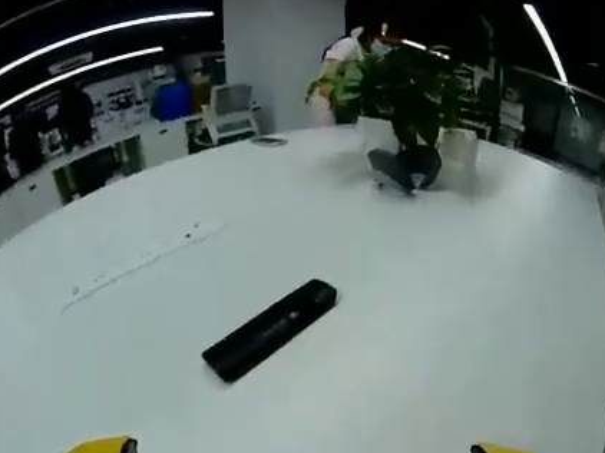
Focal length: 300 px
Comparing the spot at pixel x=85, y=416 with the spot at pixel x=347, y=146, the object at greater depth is the spot at pixel x=347, y=146.
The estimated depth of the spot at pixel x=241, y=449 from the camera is 17.5 centimeters.
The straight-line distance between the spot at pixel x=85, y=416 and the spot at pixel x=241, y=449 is 16.0 centimeters.
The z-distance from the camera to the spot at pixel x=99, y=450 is 6.4 centimeters.
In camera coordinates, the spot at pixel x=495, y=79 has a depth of 137.9 centimeters.
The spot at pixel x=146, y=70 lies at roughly 383.7 centimeters from the camera.
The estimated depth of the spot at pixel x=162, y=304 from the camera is 32.2 centimeters.
